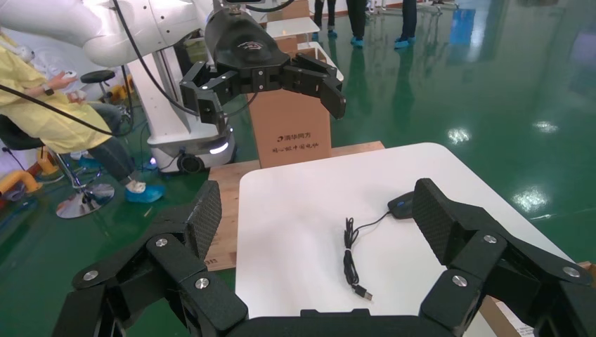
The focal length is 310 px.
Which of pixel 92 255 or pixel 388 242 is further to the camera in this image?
pixel 92 255

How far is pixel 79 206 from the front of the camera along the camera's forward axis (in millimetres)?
2125

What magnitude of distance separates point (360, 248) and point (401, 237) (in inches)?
3.37

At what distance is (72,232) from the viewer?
194.9cm

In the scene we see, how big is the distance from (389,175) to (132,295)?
2.358 feet

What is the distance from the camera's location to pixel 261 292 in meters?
0.505

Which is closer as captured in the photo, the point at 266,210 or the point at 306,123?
the point at 266,210

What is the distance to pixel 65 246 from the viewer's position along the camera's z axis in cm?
185.2

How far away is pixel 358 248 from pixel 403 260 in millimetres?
80

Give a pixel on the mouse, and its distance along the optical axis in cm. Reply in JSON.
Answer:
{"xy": [400, 206], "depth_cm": 64.7}

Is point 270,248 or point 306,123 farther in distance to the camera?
point 306,123

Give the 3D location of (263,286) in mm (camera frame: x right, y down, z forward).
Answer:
(-61, 192, 515)

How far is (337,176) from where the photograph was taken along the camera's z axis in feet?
2.500

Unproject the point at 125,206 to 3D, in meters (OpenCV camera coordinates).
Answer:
(-1.219, 0.244, 2.129)

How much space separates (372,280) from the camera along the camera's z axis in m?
0.515

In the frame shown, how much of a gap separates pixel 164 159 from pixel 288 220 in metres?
1.898

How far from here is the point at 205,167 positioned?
7.437 ft

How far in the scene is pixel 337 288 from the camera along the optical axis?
503mm
